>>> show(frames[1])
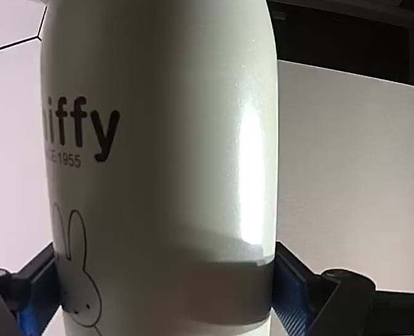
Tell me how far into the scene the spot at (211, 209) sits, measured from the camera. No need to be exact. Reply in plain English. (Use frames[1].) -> Relative to the camera, the spot at (211, 209) sits at a depth of 4 in.
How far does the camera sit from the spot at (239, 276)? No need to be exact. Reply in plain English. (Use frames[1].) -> The spot at (239, 276) appears at a camera distance of 4 in.
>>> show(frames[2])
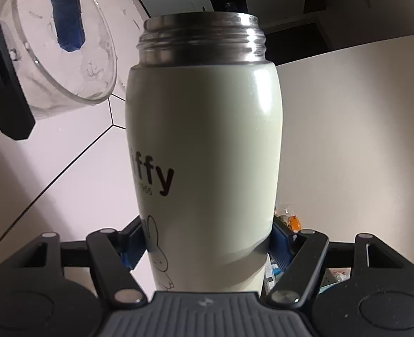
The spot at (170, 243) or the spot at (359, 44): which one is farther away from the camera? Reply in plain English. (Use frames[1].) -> Of the spot at (170, 243) and the spot at (359, 44), the more distant from the viewpoint is the spot at (359, 44).
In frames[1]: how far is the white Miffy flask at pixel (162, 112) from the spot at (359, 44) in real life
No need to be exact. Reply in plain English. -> The direct distance between the spot at (359, 44) and the white Miffy flask at pixel (162, 112) works out to 130 in.
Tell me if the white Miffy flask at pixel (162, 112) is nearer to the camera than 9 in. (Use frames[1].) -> Yes.
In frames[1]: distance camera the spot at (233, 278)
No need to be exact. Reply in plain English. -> The spot at (233, 278) sits 4 in from the camera.
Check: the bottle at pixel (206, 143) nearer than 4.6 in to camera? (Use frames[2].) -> Yes.
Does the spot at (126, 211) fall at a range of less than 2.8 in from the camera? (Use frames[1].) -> No.
